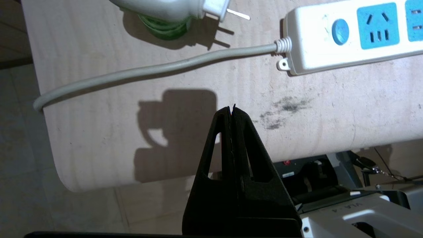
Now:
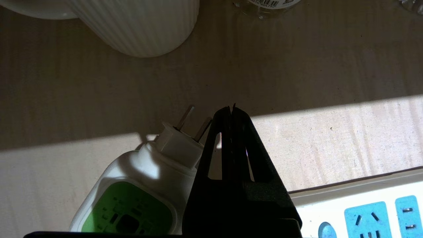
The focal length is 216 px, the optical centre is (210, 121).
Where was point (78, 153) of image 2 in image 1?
out of view
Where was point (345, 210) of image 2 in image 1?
[358, 9]
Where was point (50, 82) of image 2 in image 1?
out of view
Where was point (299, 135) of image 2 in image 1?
out of view
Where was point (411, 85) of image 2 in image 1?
out of view
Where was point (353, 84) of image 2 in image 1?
out of view
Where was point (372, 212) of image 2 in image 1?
[382, 12]
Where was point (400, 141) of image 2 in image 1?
out of view
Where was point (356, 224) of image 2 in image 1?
[367, 23]
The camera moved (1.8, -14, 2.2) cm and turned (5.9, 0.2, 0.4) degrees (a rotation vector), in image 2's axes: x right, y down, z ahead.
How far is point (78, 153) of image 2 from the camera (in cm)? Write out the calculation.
In image 1: out of view, so can't triangulate
Depth ≈ 17.9 cm
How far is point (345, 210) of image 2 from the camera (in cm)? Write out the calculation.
In image 1: (358, 9)
Lens distortion: small
Corrected for the turn = (358, 9) rotated by (-5.9, -0.2, -0.4) degrees = (349, 35)
Disparity in y = 35 − 210 = -175 px
Pixels from centre = 35 − 121 = -86 px
Depth = (focal length × move down − pixels from centre × move ahead) / disparity = (216 × (-14) − (-86) × 2.2) / (-175) = (-3024 − (-189.2)) / (-175) = -2834.8 / (-175) = 16.2 cm
